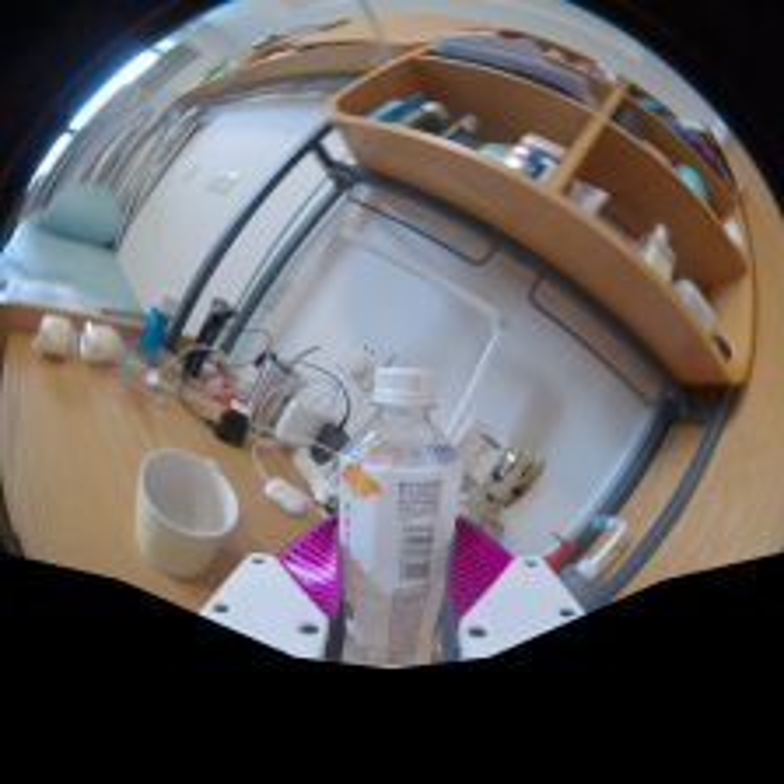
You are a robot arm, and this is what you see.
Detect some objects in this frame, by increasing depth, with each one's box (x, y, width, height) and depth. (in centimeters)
white mug: [136, 448, 102, 130], 21.4 cm
blue bottle: [140, 290, 38, 70], 35.7 cm
white computer mouse: [266, 476, 42, 38], 36.7 cm
black power adapter: [214, 402, 34, 46], 39.8 cm
white power adapter: [273, 399, 63, 45], 47.3 cm
black power adapter: [312, 424, 38, 42], 47.9 cm

